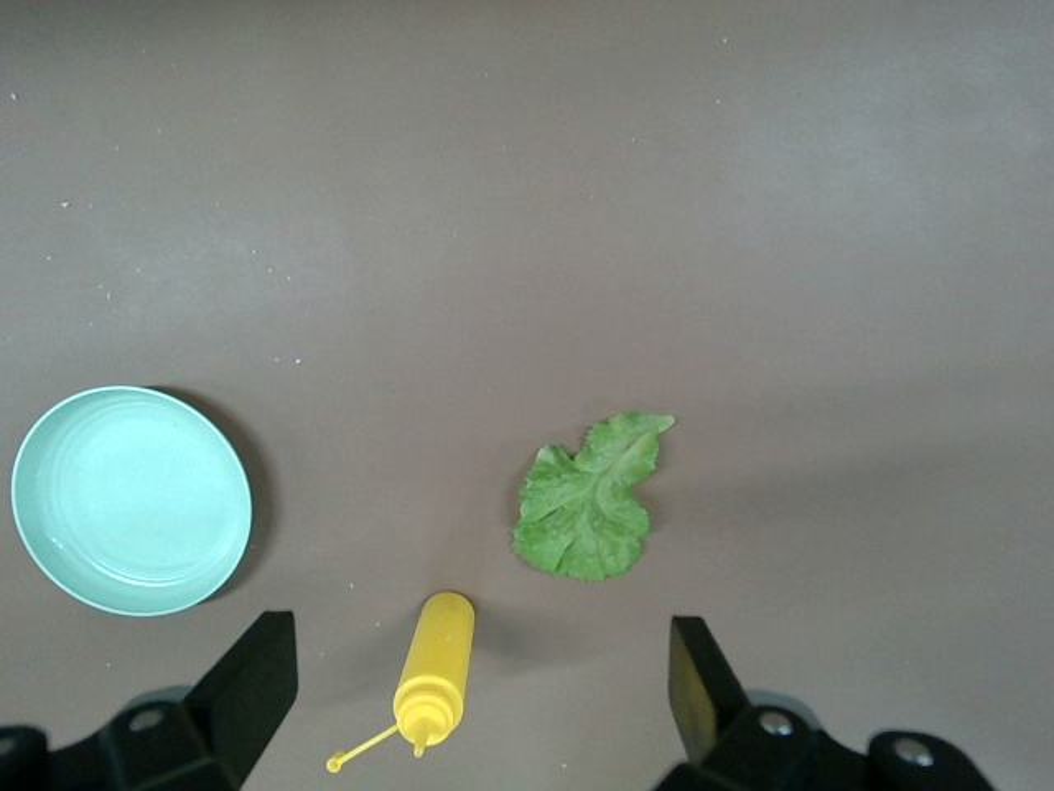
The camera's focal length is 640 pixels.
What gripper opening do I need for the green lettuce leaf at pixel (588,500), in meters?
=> 0.096 meters
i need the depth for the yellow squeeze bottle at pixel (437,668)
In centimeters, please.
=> 44.4 centimeters
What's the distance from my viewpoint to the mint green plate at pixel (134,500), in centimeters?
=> 54.7 centimeters
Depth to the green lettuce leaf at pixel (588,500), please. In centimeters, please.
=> 53.9 centimeters
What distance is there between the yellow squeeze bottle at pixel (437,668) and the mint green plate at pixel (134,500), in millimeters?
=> 313 millimeters
